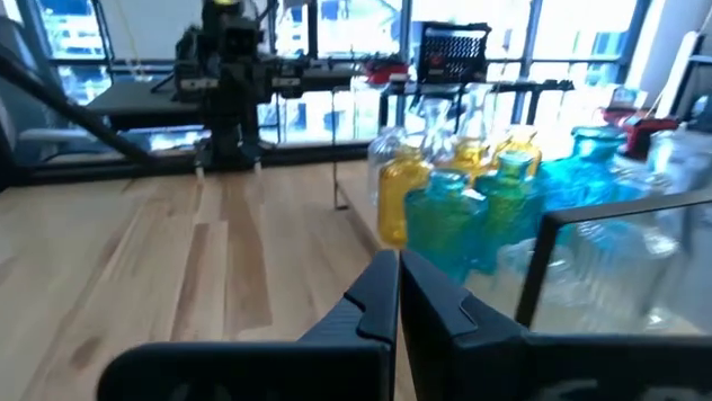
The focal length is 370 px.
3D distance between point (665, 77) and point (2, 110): 19.0 feet
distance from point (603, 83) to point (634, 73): 1.2 feet
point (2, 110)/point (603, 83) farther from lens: point (603, 83)
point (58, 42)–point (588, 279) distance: 11.8 feet
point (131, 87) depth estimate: 4.0 feet
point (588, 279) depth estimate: 0.8 feet
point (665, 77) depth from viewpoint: 14.0 feet
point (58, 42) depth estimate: 8.9 feet
